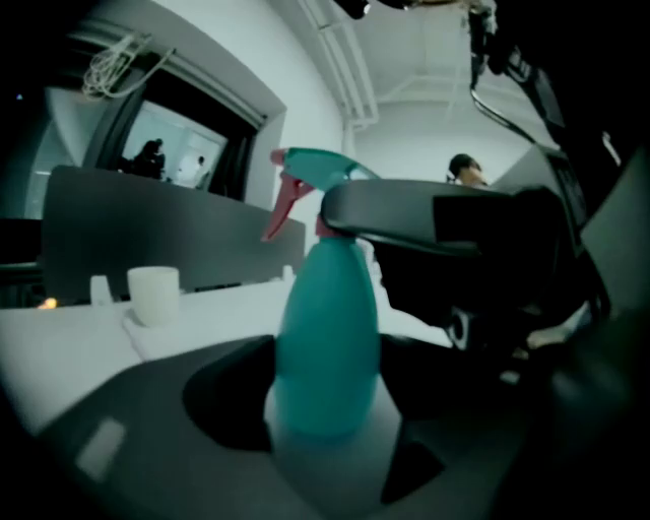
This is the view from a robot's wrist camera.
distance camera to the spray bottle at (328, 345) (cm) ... 7
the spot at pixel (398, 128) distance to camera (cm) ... 167
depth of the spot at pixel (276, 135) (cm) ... 70
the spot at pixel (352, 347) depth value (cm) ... 7
